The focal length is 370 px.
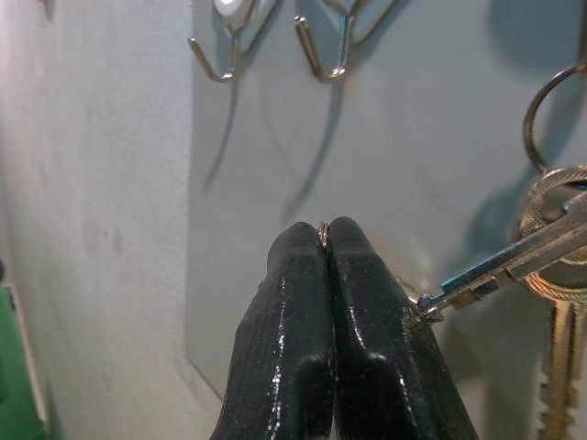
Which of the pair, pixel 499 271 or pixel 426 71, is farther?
pixel 426 71

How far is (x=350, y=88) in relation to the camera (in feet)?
0.382

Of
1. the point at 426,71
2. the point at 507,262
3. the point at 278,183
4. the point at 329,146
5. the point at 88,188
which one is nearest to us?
the point at 507,262

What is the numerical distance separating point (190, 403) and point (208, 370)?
5.1cm

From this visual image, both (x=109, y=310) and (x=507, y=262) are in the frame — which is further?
(x=109, y=310)

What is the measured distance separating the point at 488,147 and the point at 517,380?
0.056 metres

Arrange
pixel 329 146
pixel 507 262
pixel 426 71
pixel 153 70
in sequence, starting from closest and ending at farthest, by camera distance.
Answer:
pixel 507 262 < pixel 426 71 < pixel 329 146 < pixel 153 70

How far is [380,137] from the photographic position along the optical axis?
4.38 inches

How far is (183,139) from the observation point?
0.220m

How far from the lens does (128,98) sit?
0.279m

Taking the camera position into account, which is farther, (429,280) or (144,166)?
(144,166)

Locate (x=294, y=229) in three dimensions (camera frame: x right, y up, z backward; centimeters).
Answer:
(0.1, -0.3, -9.3)

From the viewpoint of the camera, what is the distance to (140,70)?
0.253 metres

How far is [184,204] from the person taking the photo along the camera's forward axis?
0.235 meters

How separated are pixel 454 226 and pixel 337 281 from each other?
4.3cm

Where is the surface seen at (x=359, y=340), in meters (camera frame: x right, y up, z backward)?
(0.011, -0.020, -0.060)

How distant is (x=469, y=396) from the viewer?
0.324 ft

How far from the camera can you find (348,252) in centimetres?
7.9

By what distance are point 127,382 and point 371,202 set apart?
406 millimetres

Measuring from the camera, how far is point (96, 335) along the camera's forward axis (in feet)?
1.626

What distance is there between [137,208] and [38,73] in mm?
400

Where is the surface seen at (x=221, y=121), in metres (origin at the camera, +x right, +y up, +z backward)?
(-0.035, 0.047, -0.182)

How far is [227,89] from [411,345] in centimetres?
14.5
